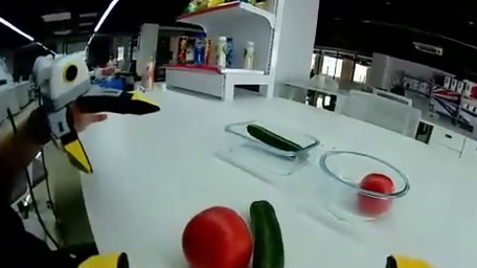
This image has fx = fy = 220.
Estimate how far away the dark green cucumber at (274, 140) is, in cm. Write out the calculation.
Real size ≈ 13.9 cm
Edge pixels: (247, 126), (296, 151)
Size in pixels = √((296 - 247)² + (151 - 126)²) = 55 px
Distance = focal length · real size / size in pixels = 220 · 13.9 / 55 = 55.6 cm
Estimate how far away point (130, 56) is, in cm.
600.7
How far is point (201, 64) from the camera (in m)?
1.25
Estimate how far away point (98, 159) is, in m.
0.41
